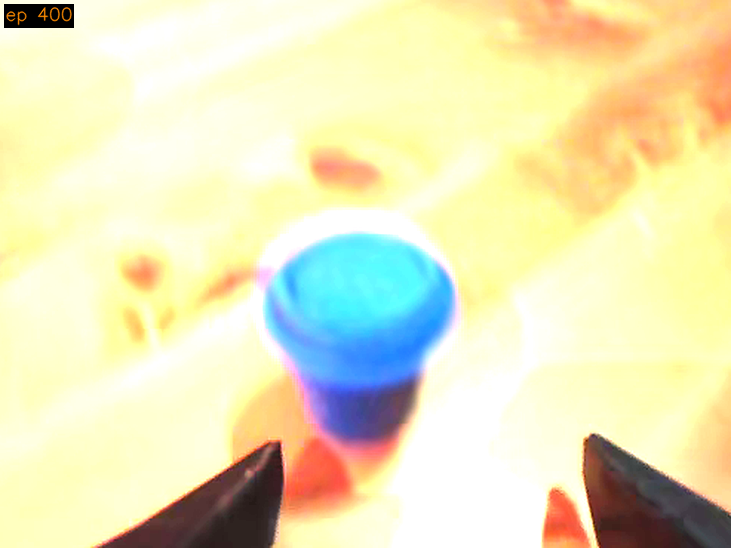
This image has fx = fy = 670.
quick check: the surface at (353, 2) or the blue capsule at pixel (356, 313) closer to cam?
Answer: blue capsule at pixel (356, 313)
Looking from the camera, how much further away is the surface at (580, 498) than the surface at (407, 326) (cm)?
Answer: 2.3
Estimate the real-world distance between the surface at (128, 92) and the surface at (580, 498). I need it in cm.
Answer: 19.3
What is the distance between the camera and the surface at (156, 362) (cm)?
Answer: 15.9
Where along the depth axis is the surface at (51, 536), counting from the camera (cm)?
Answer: 13.1
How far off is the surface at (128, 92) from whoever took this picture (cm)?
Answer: 23.6
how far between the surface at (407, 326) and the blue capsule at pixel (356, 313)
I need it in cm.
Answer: 0.9
